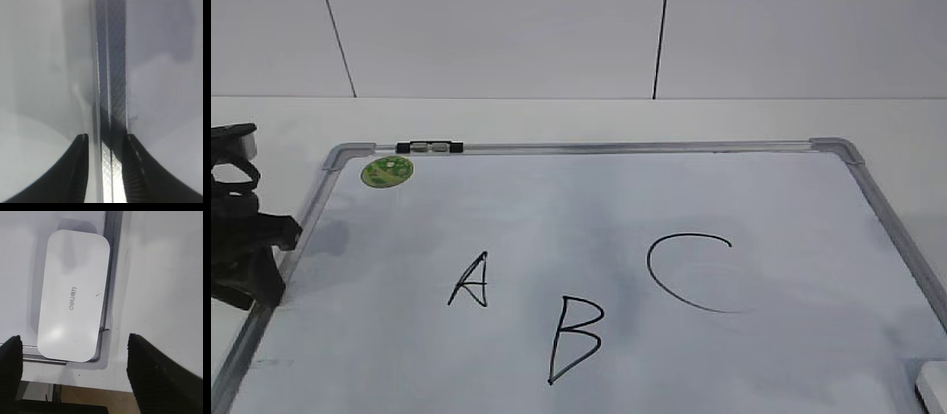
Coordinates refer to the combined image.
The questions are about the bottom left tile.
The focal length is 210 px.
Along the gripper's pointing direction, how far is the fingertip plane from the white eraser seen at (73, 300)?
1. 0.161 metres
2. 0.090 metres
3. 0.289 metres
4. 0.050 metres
2
